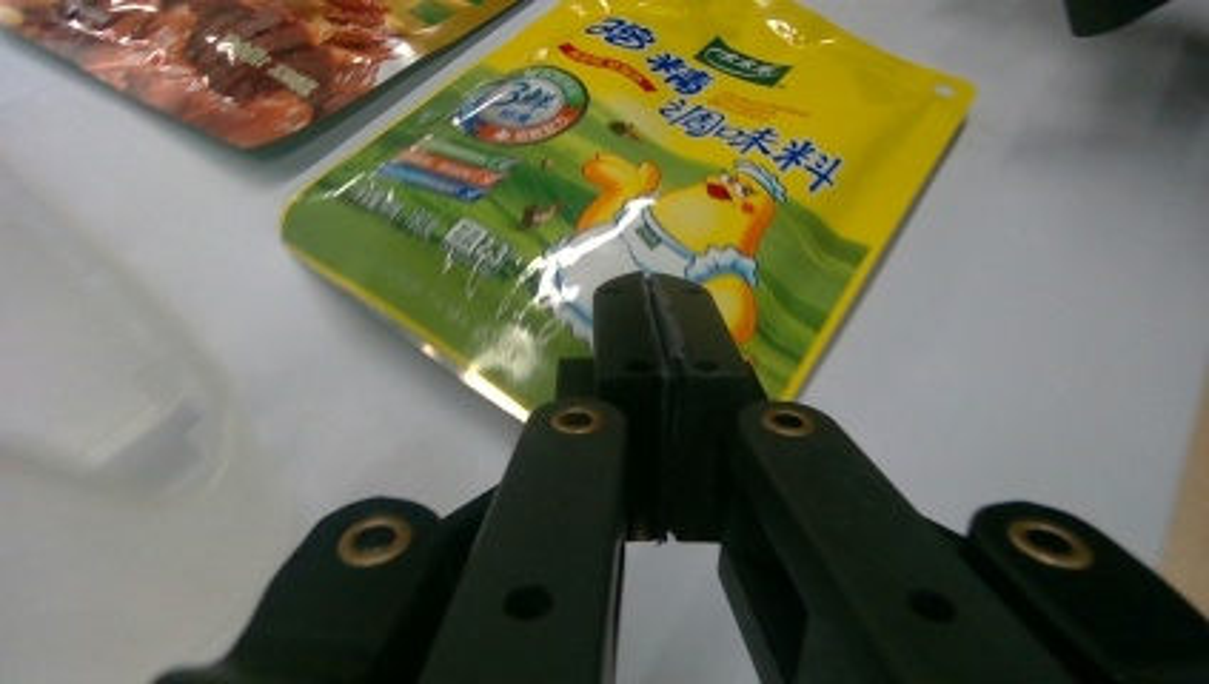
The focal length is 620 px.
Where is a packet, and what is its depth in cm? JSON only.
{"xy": [700, 141], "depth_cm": 18.6}
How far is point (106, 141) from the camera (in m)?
0.206
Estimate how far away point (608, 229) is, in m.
0.163
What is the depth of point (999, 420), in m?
0.166
